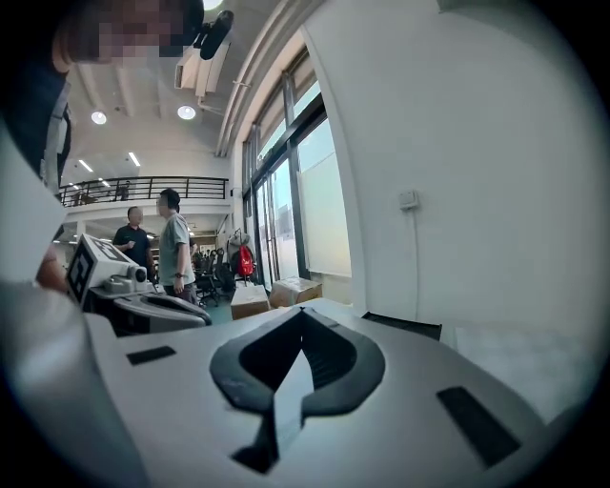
Q1. Find the depth of pixel (241, 219). Tell me briefly.
A1. 12.6 ft, roughly.

Q2. Give me the range from the camera to pixel (277, 298). Tell me briefly.
A2. The camera is 4.5 ft from pixel (277, 298).

Q3. Is pixel (182, 158) or pixel (311, 247) the nearer one? Tell me briefly.
A3. I'd say pixel (311, 247).

Q4. What distance separates pixel (235, 149) from the camera? Tell me briefly.
A4. It's roughly 12.5 ft from the lens.

Q5. Estimate the distance between the camera and pixel (238, 314). Tell me briefly.
A5. Its depth is about 3.1 ft.

Q6. Give the depth of pixel (205, 169) relative to the camera. Tell me briefly.
A6. Its depth is about 13.5 ft.

Q7. If I drew a straight line from pixel (277, 298) to pixel (238, 314), how long would it be? Tell me briefly.
A7. My estimate is 1.6 ft.

